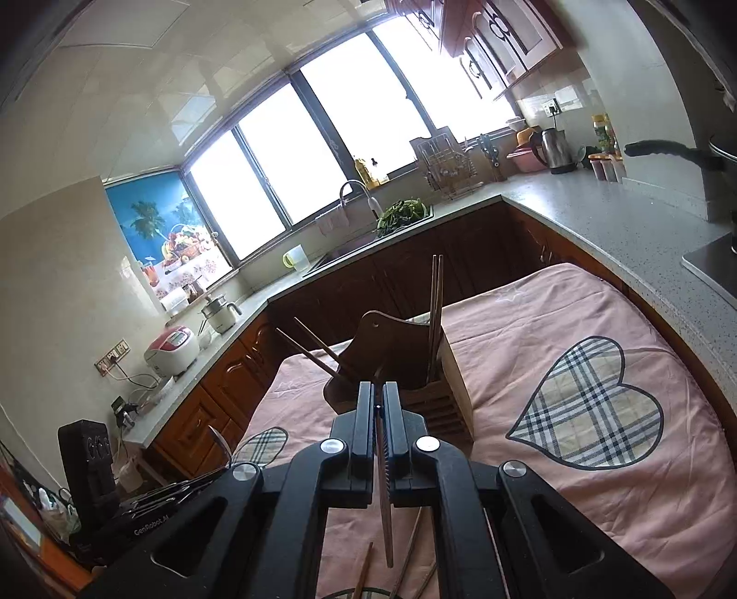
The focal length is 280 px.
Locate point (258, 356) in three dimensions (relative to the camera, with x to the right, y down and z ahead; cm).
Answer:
(-62.9, 22.0, 144.0)

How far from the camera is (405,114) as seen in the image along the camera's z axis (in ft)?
5.219

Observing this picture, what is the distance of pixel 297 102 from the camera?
5.386 feet

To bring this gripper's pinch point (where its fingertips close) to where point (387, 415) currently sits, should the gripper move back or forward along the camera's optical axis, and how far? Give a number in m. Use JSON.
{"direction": "back", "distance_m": 0.032}

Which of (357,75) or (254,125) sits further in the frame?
(254,125)

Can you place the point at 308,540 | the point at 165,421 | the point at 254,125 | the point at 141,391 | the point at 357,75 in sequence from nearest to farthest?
the point at 308,540 < the point at 165,421 < the point at 141,391 < the point at 357,75 < the point at 254,125

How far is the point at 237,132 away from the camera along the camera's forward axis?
5.841 feet

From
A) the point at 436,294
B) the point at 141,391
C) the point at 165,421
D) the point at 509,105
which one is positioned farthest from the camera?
the point at 509,105

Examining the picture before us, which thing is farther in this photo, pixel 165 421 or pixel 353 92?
pixel 353 92

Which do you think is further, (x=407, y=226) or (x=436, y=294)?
(x=407, y=226)

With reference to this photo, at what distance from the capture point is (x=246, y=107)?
1.635 m

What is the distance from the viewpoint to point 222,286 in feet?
6.791

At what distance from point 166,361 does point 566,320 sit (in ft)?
5.011

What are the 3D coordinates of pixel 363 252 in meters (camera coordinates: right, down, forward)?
(-0.055, -0.314, 1.384)

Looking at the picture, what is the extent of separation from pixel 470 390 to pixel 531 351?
114 mm

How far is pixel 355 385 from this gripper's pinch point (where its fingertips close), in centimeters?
22.5

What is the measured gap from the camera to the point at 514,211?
101.6 cm

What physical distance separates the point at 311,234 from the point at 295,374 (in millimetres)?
1479

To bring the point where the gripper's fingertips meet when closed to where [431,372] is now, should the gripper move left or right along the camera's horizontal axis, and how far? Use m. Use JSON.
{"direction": "right", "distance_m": 0.062}

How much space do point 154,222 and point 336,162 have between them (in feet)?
4.928

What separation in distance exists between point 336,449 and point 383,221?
5.279 feet

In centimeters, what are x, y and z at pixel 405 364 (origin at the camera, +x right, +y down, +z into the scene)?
(3.6, 5.6, 32.9)

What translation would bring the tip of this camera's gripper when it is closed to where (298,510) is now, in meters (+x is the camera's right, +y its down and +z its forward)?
(-0.019, 0.009, -0.076)

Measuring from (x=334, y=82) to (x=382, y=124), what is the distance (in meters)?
0.516

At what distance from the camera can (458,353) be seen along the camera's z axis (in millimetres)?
471

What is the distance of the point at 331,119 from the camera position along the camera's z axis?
1.692 metres

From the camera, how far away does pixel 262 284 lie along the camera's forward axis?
2.261 metres
